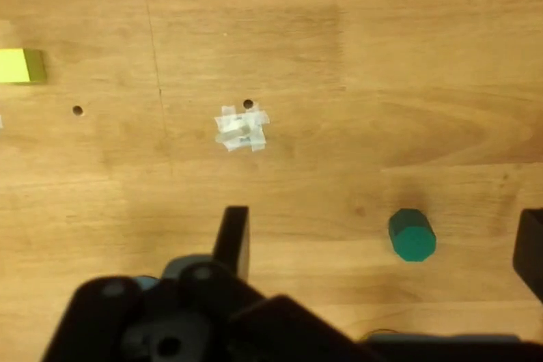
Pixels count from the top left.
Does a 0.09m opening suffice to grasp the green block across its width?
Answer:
Yes
